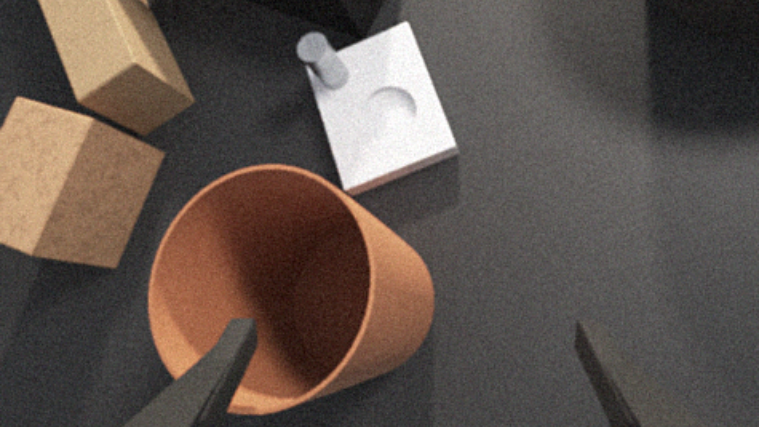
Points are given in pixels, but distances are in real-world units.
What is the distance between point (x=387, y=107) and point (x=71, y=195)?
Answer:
14.3 cm
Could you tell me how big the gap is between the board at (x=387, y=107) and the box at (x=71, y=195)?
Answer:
8.7 cm
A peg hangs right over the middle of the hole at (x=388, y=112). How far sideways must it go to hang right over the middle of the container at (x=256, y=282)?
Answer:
8.4 cm
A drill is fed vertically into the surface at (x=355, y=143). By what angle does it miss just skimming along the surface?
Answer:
90 degrees
